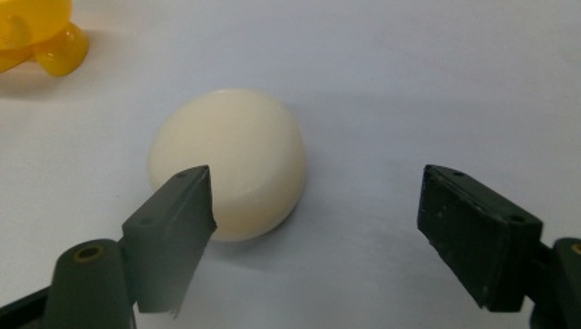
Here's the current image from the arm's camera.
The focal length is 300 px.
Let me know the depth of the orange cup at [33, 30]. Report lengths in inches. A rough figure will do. 7
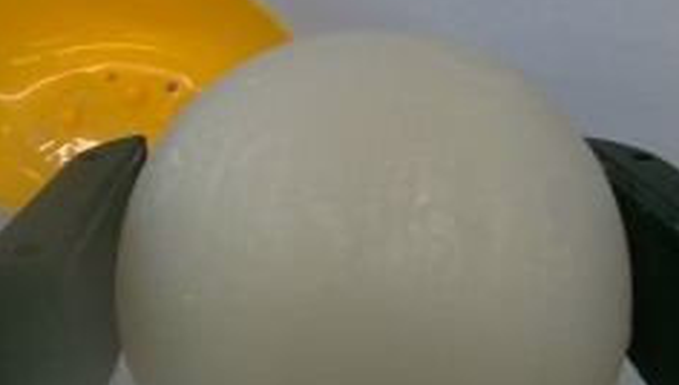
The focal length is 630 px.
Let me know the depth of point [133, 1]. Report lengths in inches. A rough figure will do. 7
